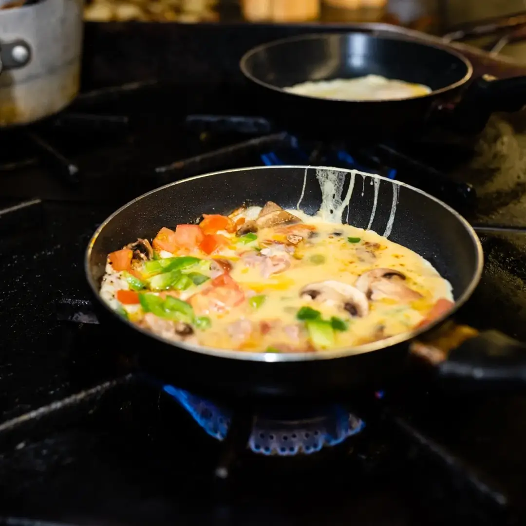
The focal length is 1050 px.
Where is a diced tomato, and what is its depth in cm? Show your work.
Pixel: (218, 295)
Edges: (192, 306), (239, 287)
Size in pixels = sqrt((239 - 192)^2 + (306 - 287)^2) = 51 px
Physical size: about 2.7 cm
Depth = focal length * physical size / size in pixels = 1050 * 2.7 / 51 = 55.6 cm
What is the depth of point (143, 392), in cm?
55.7
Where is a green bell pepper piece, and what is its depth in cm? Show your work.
Pixel: (164, 280)
Edges: (149, 285), (180, 274)
Size in pixels = sqrt((180 - 149)^2 + (285 - 274)^2) = 33 px
Physical size: about 1.8 cm
Depth = focal length * physical size / size in pixels = 1050 * 1.8 / 33 = 57.3 cm
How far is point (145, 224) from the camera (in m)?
0.62
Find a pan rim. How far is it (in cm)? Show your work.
Pixel: (295, 357)
Edges: (87, 278), (475, 284)
Size in pixels = sqrt((475 - 87)^2 + (284 - 278)^2) = 388 px
Physical size: about 17.7 cm
Depth = focal length * physical size / size in pixels = 1050 * 17.7 / 388 = 47.9 cm
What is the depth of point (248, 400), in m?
0.50
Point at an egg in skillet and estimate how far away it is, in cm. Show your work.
Pixel: (274, 283)
Edges: (103, 280), (450, 288)
Size in pixels = sqrt((450 - 103)^2 + (288 - 280)^2) = 347 px
Physical size: about 19.1 cm
Depth = focal length * physical size / size in pixels = 1050 * 19.1 / 347 = 57.8 cm
